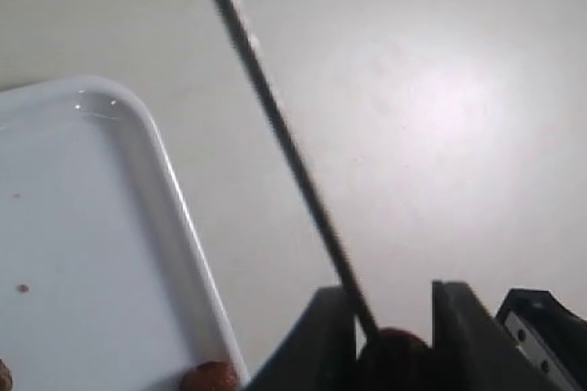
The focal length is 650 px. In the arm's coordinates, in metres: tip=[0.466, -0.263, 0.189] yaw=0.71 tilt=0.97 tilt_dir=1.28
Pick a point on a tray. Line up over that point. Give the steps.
Tray: at (84, 268)
Where the gripper would land: (392, 332)
Offset right in the image ≈ 0.048 m (measured parallel to the ground, though from here the point appears left of the landing spot)
Offset up in the image ≈ -0.001 m
Image right, in the arm's axes = (cos(yaw), sin(yaw)) = (cos(0.71), sin(0.71)) = (0.758, 0.652)
Image up, in the arm's axes = (-sin(yaw), cos(yaw)) = (-0.652, 0.758)
Move = offset right × image right + offset up × image up = 0.048 × (0.758, 0.652) + (-0.001) × (-0.652, 0.758) = (0.037, 0.031) m
Target = tip + move = (0.466, -0.263) + (0.037, 0.031) = (0.503, -0.232) m
Length of the move = √(0.037² + 0.031²) = 0.048 m
Lined up already (within 0.02 m)? 0.048 ≥ 0.02, so no
